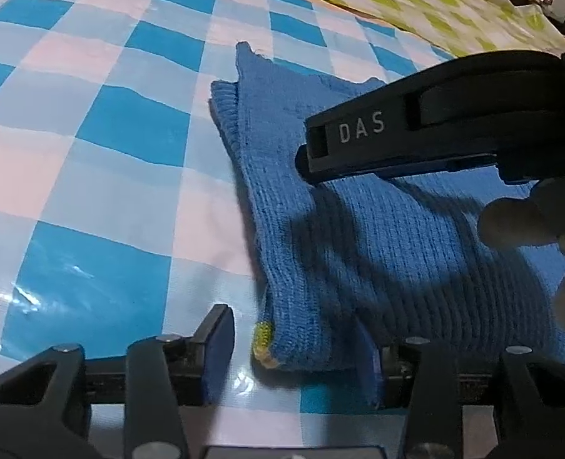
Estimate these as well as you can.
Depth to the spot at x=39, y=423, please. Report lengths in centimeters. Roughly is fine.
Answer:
6
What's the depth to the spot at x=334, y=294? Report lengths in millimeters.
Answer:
169
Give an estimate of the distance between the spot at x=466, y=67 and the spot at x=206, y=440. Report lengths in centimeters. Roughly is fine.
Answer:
14
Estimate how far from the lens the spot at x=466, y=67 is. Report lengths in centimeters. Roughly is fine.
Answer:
10
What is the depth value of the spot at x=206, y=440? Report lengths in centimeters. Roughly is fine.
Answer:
14
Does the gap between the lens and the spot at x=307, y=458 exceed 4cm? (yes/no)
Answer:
yes
